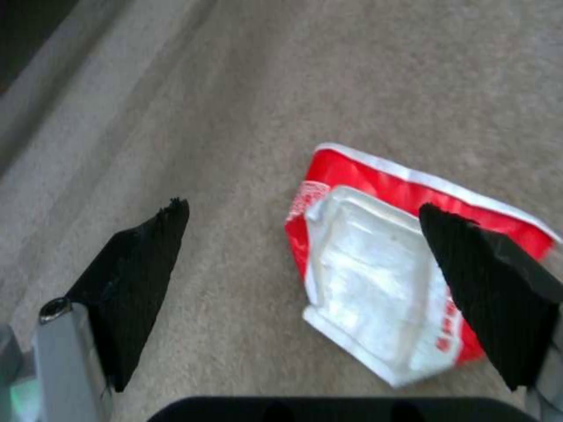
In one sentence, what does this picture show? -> The picture shows a gripper's open black fingers above a red and white packet on a grey-brown surface.
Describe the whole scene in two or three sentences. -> A red and white packet with a shiny, pale middle lies on a grey-brown surface that looks like fabric. Two black gripper fingers with grey mounts reach in from the left and right edges. The top left corner of the picture is dark.
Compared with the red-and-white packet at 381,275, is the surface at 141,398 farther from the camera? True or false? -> True.
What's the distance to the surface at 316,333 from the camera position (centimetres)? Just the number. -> 20.8
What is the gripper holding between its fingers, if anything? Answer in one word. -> Nothing
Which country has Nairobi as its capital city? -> Kenya
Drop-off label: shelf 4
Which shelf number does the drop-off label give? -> The label gives shelf 4.
